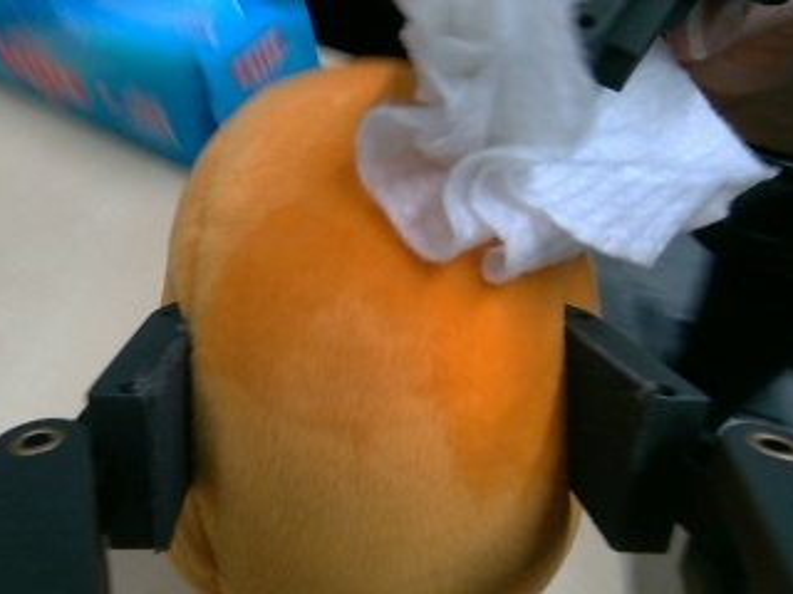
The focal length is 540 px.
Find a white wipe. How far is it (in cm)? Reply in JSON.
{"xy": [551, 162], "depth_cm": 7.7}
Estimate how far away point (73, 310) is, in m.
0.218
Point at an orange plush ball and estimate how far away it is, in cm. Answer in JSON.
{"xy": [377, 357], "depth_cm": 7.3}
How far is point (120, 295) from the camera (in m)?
0.227
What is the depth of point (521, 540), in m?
0.076
